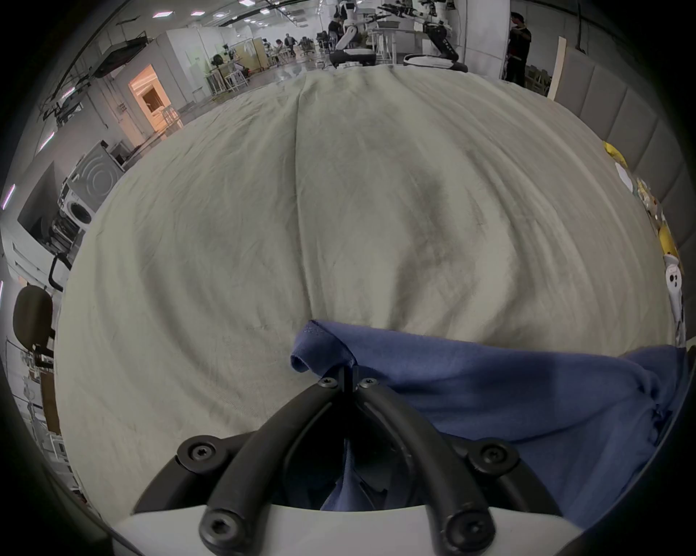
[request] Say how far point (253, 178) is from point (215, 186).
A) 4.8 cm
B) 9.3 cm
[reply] A)
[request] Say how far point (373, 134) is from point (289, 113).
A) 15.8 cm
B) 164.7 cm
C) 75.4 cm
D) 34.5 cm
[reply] A)
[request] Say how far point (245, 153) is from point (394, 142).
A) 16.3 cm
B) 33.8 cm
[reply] A)
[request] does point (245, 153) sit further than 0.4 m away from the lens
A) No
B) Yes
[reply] A)
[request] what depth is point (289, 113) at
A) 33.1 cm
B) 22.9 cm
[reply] B)
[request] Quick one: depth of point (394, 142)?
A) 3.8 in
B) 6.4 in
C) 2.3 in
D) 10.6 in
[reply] B)
